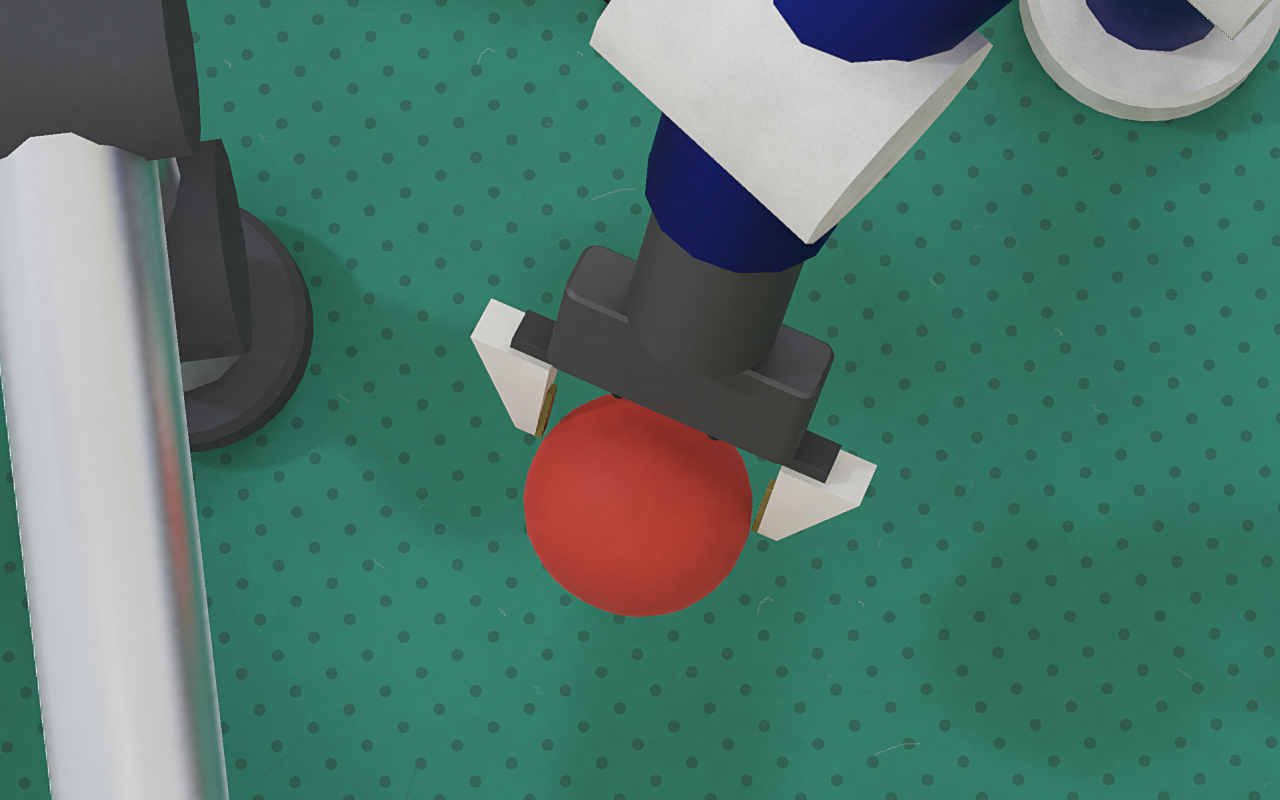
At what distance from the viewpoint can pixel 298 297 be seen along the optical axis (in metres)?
1.357

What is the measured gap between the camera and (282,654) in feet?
4.512

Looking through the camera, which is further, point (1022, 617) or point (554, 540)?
point (1022, 617)

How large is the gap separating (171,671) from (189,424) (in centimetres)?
23.0

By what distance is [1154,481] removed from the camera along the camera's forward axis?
4.521 feet

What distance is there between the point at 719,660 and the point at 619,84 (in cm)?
23.2

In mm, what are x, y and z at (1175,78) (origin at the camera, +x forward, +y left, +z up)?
(1360, -207, 124)

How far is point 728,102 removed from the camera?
3.199 feet

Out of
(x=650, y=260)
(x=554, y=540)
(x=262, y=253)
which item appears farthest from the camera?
(x=262, y=253)

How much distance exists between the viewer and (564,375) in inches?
54.56

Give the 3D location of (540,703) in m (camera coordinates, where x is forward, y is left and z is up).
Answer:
(1.372, 0.039, -0.118)

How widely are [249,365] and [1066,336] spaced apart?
1.049ft

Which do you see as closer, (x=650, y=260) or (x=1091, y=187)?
(x=650, y=260)

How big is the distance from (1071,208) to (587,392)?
20.4 centimetres

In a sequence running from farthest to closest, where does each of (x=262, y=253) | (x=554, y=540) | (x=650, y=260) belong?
(x=262, y=253) > (x=554, y=540) > (x=650, y=260)

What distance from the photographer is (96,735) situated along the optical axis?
113.3 cm

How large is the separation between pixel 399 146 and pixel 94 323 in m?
0.302

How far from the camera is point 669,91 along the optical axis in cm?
98.7

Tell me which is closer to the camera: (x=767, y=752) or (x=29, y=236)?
(x=29, y=236)

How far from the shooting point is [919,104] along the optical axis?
37.87 inches

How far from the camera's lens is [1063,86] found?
1.387m

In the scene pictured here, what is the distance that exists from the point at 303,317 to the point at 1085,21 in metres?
0.323

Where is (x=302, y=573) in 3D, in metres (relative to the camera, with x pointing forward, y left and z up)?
(1.379, 0.132, -0.068)
